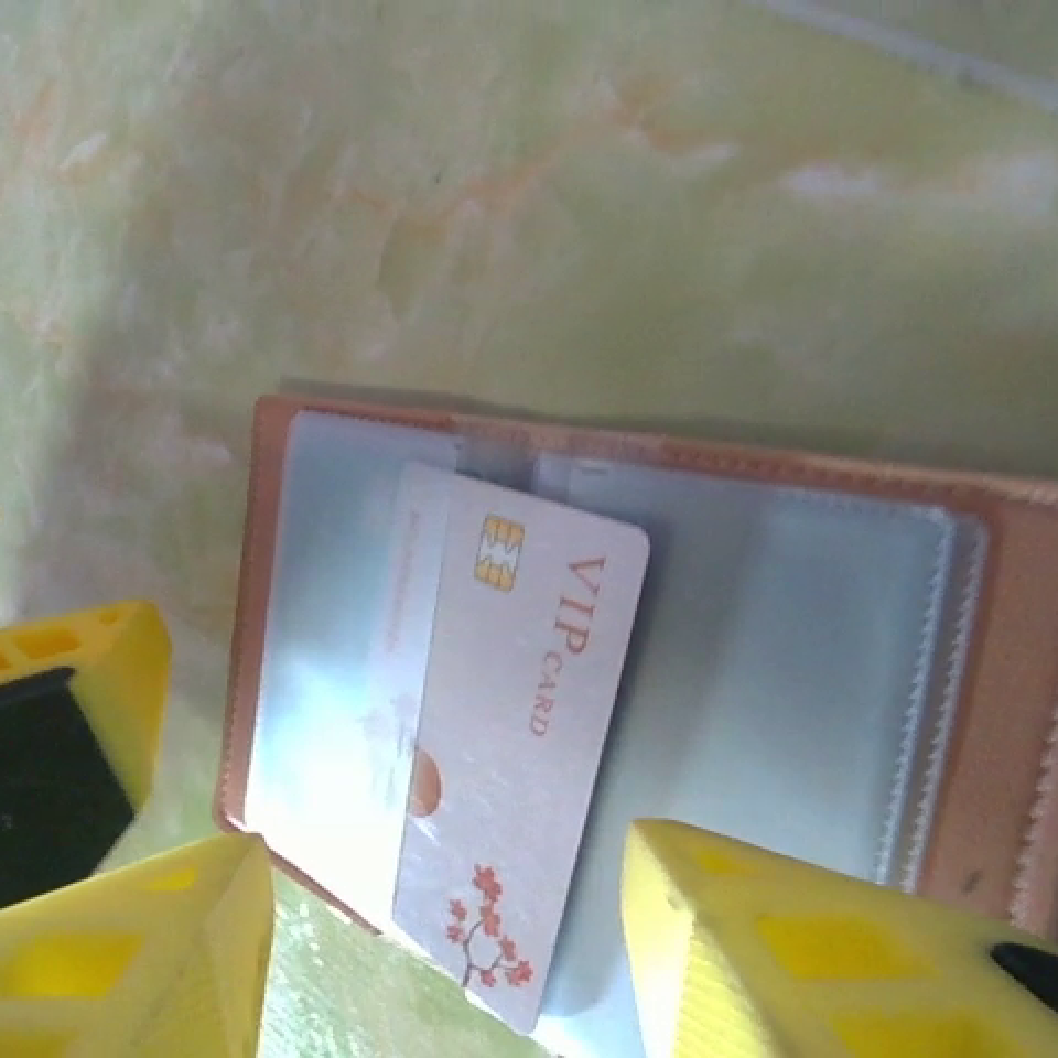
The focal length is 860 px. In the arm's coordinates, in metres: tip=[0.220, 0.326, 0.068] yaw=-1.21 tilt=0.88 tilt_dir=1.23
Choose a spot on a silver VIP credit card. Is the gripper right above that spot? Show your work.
Silver VIP credit card: pixel (523, 748)
Where the gripper would land: (683, 781)
Gap right in the picture ≈ -0.027 m
Gap up in the picture ≈ 0.003 m
Picture right, in the arm's axes = (cos(yaw), sin(yaw)) = (cos(-1.21), sin(-1.21)) = (0.353, -0.936)
Picture up, in the arm's axes = (-sin(yaw), cos(yaw)) = (0.936, 0.353)
Move = gap right × picture right + gap up × picture up = -0.027 × (0.353, -0.936) + 0.003 × (0.936, 0.353) = (-0.007, 0.026) m
Goal = tip + move = (0.220, 0.326) + (-0.007, 0.026) = (0.213, 0.352) m
Length of the move = √((-0.007)² + 0.026²) = 0.027 m
Lined up (within 0.02 m)? 0.027 ≥ 0.02, so no
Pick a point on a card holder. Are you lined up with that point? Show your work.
Card holder: pixel (1019, 686)
Where the gripper would land: (683, 781)
Gap right in the picture ≈ 0.045 m
Gap up in the picture ≈ 0.016 m
Picture right, in the arm's axes = (cos(yaw), sin(yaw)) = (cos(-1.21), sin(-1.21)) = (0.353, -0.936)
Picture up, in the arm's axes = (-sin(yaw), cos(yaw)) = (0.936, 0.353)
Move = gap right × picture right + gap up × picture up = 0.045 × (0.353, -0.936) + 0.016 × (0.936, 0.353) = (0.031, -0.036) m
Goal = tip + move = (0.220, 0.326) + (0.031, -0.036) = (0.251, 0.290) m
Length of the move = √(0.031² + (-0.036)²) = 0.048 m
Lined up (within 0.02 m)? 0.048 ≥ 0.02, so no
